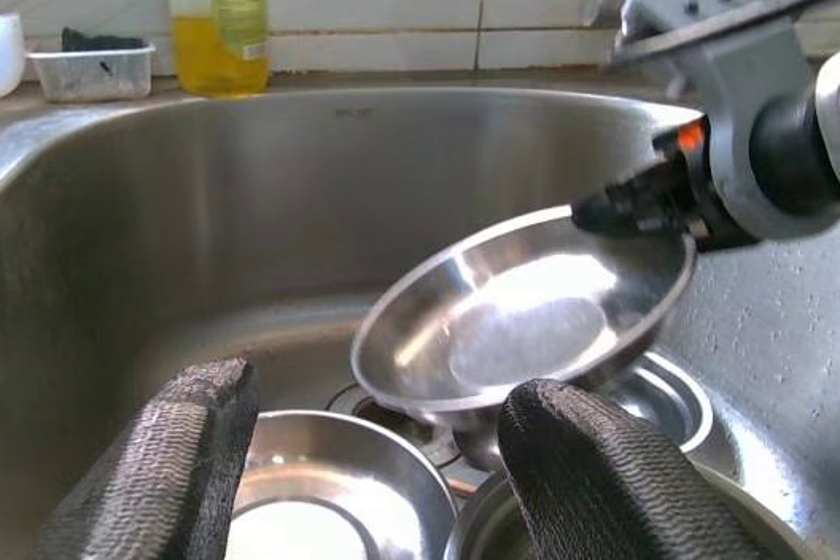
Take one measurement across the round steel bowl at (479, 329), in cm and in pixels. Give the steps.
True size ≈ 17.7 cm
Endpoints: (357, 375), (694, 250)
Size in the image = sqrt((694 - 357)^2 + (375 - 250)^2) = 359 px
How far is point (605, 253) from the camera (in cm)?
35.5
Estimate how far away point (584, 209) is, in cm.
34.1
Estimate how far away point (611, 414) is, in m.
0.080
